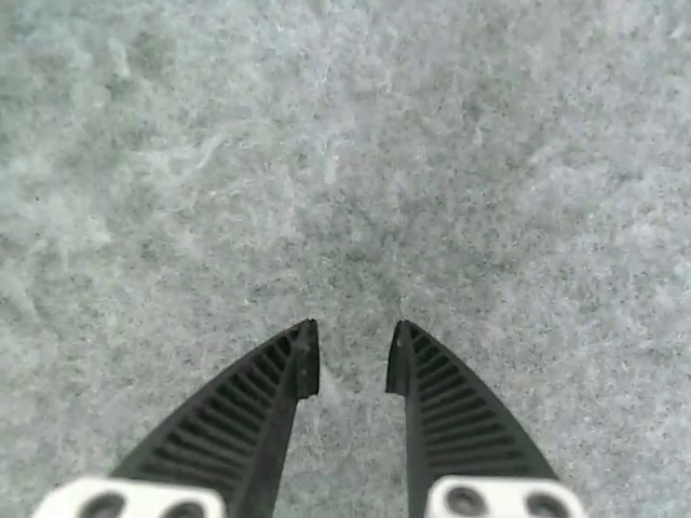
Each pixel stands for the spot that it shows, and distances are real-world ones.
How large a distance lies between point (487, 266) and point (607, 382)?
0.187 ft

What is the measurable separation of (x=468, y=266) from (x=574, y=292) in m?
0.04

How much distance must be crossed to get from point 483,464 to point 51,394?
0.13m

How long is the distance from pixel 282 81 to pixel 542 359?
0.416 ft

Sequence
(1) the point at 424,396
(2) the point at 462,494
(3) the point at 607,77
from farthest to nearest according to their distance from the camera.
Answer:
(3) the point at 607,77
(1) the point at 424,396
(2) the point at 462,494

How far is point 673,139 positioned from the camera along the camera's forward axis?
173mm

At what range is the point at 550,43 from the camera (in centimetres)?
17.0

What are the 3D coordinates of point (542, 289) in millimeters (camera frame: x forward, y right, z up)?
(165, 63, -10)

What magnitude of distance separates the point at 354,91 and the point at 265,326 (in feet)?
0.27

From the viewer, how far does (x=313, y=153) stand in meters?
0.16

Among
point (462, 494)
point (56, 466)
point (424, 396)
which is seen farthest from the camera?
point (56, 466)

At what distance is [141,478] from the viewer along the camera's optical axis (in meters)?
0.08

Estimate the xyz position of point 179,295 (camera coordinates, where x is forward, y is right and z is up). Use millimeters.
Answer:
(155, -56, -11)

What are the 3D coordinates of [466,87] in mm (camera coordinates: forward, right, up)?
(167, 38, 59)

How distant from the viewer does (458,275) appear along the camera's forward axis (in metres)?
0.16

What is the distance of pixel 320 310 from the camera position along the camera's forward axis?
159mm

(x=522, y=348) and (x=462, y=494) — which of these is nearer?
(x=462, y=494)

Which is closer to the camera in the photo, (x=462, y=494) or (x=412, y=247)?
(x=462, y=494)

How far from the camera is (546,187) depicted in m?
0.17

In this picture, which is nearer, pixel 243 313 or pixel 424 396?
pixel 424 396

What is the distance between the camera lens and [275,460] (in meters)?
0.10

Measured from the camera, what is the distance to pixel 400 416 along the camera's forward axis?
0.521 feet
